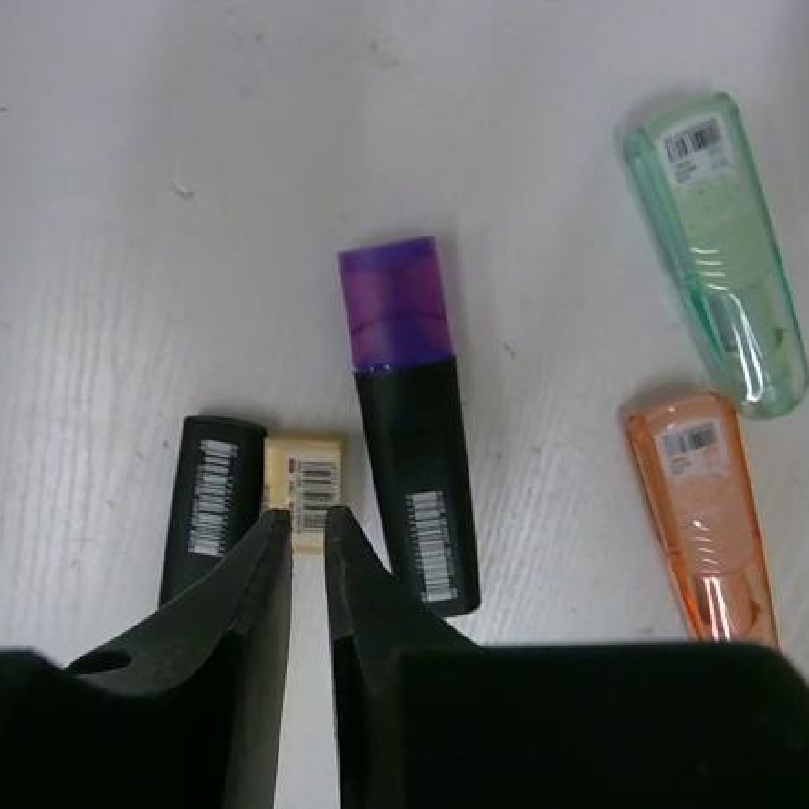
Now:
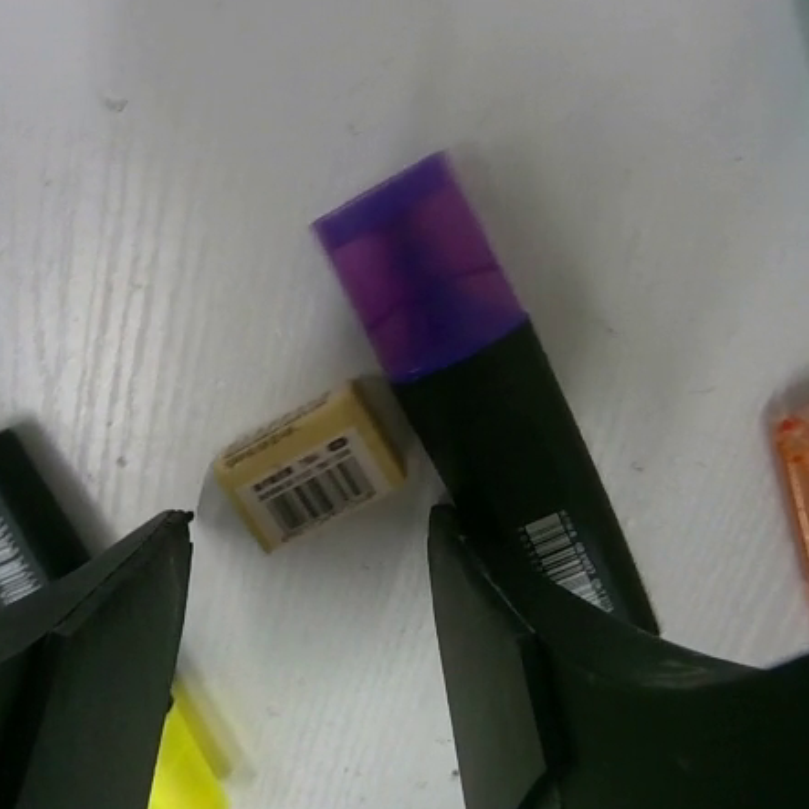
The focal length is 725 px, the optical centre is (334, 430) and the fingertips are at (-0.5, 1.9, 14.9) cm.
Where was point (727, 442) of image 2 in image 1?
[595, 431]
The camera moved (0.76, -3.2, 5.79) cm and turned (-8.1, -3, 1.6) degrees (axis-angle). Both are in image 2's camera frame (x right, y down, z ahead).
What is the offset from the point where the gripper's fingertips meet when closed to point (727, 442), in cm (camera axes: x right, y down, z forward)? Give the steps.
Match in image 1: (595, 431)
Lens distortion: small
Without the rotation = (595, 431) rotated by (8.1, 3, -1.6) degrees = (640, 319)
Disparity in y = 319 - 442 = -123 px
Pixels from centre = 319 - 430 = -111 px
Depth = (focal length · move down - pixels from centre · move ahead) / disparity = (725 · (-3.2) - (-111) · 5.79) / (-123) = (-2320 - (-642.69)) / (-123) = -1677.31 / (-123) = 13.6 cm
Right of the camera = (x - centre x) · depth / focal length = (727 - 334) · 13.6 / 725 = 7.4 cm
Down from the camera = (y - centre y) · depth / focal length = (442 - 430) · 13.6 / 725 = 0.2 cm
Offset = (right, down, depth) - fingertips = (7.4, 0.2, 13.6) - (-0.5, 1.9, 14.9) = (7.9, -1.7, -1.3) cm
Between the fingers? no
